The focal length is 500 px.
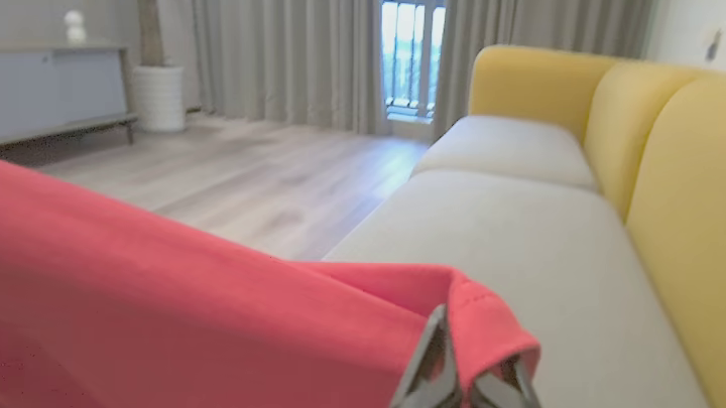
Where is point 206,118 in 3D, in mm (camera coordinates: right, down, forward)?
(-1025, -555, 3713)

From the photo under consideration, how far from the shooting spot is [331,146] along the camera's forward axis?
10.264 ft

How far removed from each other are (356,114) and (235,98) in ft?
2.868

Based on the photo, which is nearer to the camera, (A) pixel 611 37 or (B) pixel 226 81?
(A) pixel 611 37

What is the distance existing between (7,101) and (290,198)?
113.4 centimetres

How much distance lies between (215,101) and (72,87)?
4.560ft

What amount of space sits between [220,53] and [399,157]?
160.0 cm

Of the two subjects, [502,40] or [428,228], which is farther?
[502,40]

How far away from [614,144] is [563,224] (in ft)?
2.243

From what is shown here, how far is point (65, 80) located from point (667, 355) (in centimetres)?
265.3

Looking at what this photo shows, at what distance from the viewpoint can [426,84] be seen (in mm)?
3553

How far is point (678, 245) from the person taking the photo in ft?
2.600

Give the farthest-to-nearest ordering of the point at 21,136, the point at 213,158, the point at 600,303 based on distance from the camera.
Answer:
1. the point at 213,158
2. the point at 21,136
3. the point at 600,303

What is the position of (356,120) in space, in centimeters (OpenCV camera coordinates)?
(-3.0, -56.5, 361.7)

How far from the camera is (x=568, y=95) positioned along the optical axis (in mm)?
2295

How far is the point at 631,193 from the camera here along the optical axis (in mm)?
1263

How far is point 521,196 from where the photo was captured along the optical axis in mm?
1112

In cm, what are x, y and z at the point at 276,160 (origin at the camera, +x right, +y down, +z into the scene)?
(-43.2, -21.3, 277.4)

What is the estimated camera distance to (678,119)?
3.251 ft

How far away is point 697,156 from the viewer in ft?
2.642

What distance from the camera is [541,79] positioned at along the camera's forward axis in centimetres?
233.5

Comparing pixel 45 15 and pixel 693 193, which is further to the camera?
pixel 45 15

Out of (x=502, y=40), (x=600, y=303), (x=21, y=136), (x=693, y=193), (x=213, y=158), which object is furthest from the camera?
(x=502, y=40)
